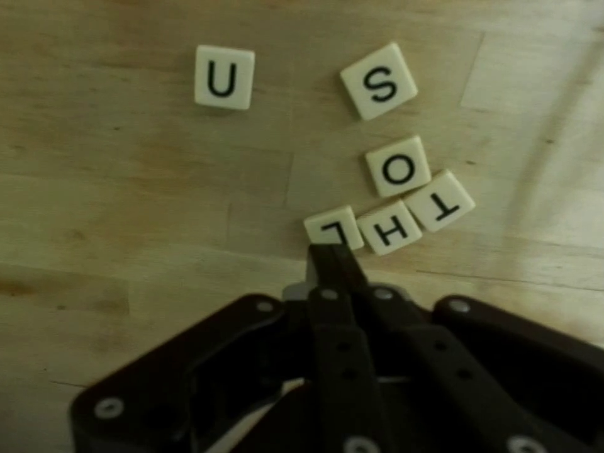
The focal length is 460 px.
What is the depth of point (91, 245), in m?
0.197
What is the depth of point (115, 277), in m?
0.206
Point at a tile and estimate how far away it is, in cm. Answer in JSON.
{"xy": [378, 79], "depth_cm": 14.6}
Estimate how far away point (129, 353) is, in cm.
23.2
